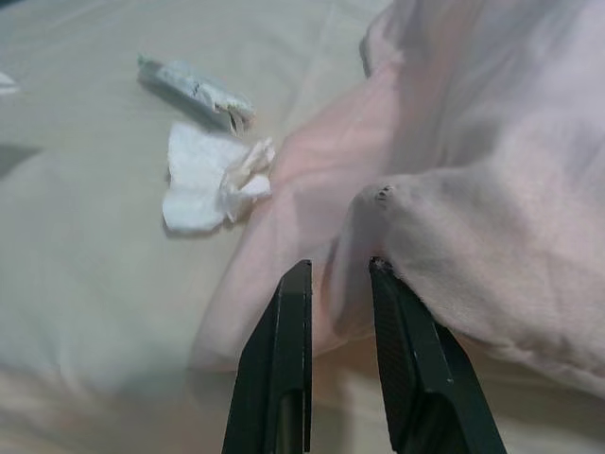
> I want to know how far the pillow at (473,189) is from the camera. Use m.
Approximately 0.079 metres.
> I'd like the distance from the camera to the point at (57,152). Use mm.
250 millimetres, roughly.
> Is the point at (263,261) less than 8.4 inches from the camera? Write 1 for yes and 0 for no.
1
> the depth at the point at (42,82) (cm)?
Depth: 32.7 centimetres.
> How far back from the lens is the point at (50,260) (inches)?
About 7.3 inches.
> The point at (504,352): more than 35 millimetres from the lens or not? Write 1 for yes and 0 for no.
1
